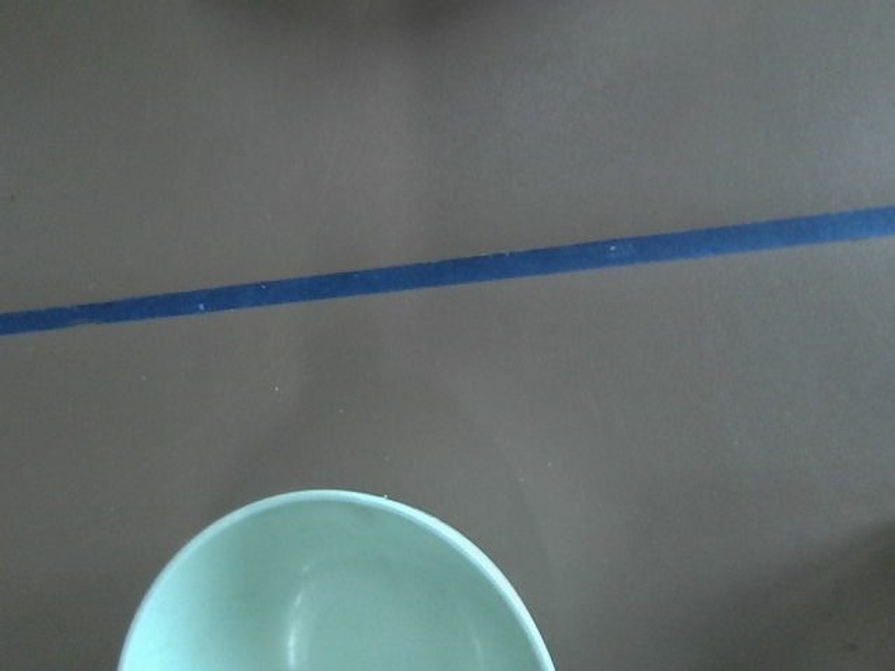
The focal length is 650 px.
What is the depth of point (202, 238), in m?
0.266
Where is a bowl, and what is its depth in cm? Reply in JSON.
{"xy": [309, 580], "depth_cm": 23.0}
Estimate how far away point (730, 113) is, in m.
0.231
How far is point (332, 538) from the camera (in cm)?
22.6
